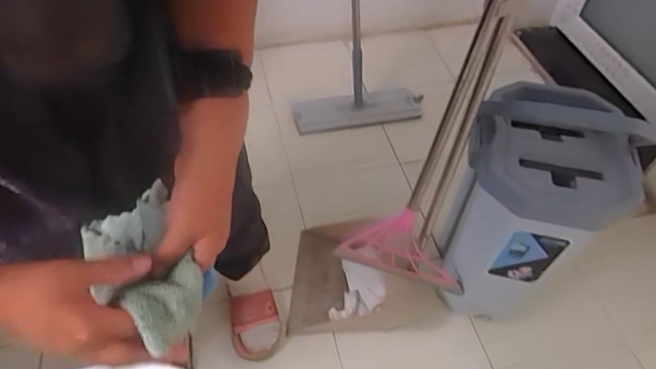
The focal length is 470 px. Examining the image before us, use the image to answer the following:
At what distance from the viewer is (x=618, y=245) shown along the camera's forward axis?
116.9 cm

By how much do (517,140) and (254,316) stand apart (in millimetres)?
598

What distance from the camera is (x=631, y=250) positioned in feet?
3.807

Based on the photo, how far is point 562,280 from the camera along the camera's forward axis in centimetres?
113.7

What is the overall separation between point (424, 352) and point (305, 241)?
0.364 m

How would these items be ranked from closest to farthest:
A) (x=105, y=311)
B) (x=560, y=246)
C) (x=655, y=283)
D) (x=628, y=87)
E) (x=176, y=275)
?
1. (x=105, y=311)
2. (x=176, y=275)
3. (x=560, y=246)
4. (x=655, y=283)
5. (x=628, y=87)

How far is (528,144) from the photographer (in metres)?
0.781

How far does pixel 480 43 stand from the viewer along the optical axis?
0.543m

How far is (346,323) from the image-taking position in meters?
1.012

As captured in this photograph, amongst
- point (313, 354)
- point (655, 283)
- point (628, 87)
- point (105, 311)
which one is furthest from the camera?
point (628, 87)

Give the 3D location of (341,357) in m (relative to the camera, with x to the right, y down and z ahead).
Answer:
(0.027, 0.357, 0.970)

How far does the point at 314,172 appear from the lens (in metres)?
1.295

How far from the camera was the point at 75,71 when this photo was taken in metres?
0.276

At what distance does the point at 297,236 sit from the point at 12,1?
0.975 metres

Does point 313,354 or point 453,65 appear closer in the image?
point 313,354

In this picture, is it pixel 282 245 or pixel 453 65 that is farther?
pixel 453 65

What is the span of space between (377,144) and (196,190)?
3.307 feet

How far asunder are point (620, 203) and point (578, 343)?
21.16 inches

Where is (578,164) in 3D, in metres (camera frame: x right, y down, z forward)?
(0.385, -0.030, 0.747)

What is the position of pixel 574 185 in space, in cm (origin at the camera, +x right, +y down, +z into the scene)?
(36.2, 0.2, 71.2)

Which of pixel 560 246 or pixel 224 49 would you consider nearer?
pixel 224 49

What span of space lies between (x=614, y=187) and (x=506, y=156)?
152 mm

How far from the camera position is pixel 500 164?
74.3 centimetres
